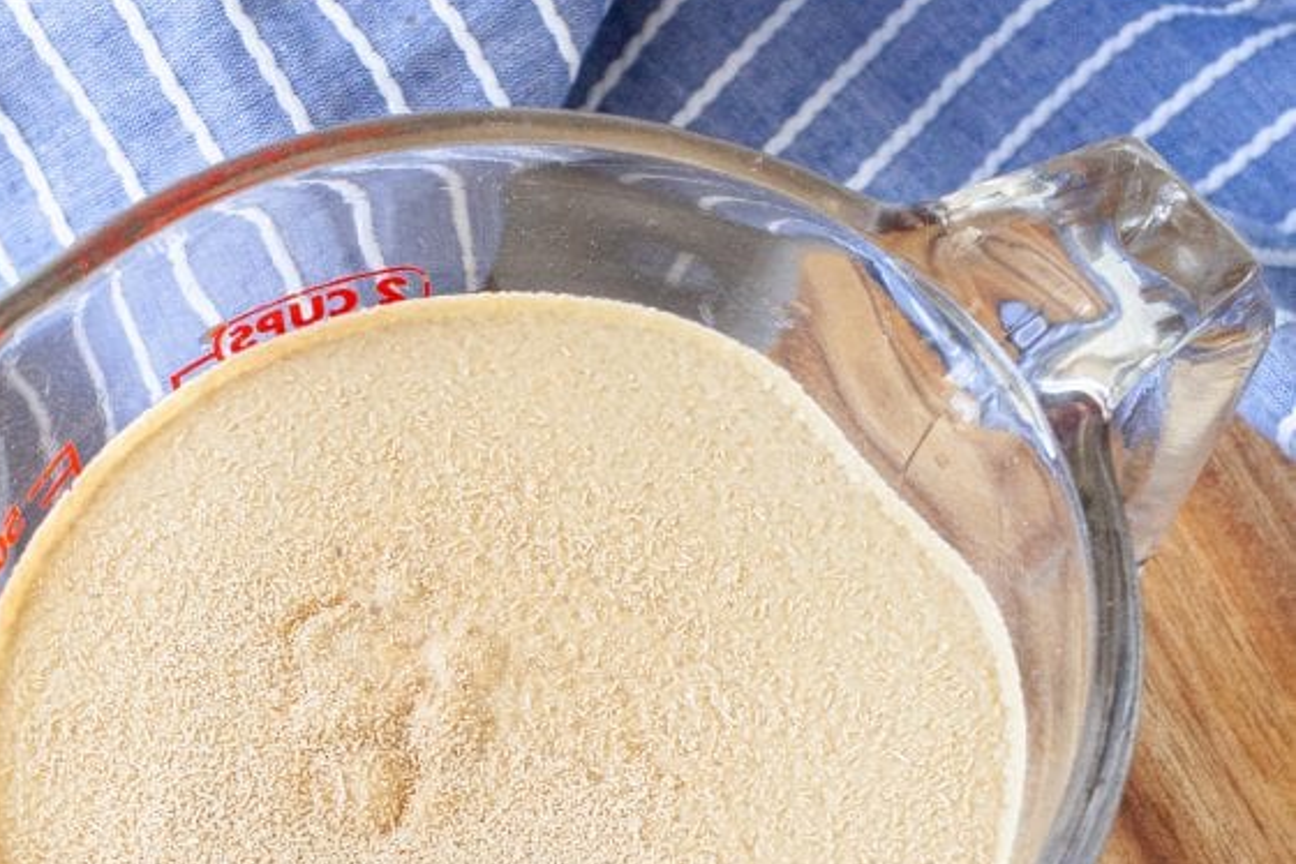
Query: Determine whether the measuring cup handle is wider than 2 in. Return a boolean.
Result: False
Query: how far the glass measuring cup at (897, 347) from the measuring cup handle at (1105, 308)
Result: 1.1 in.
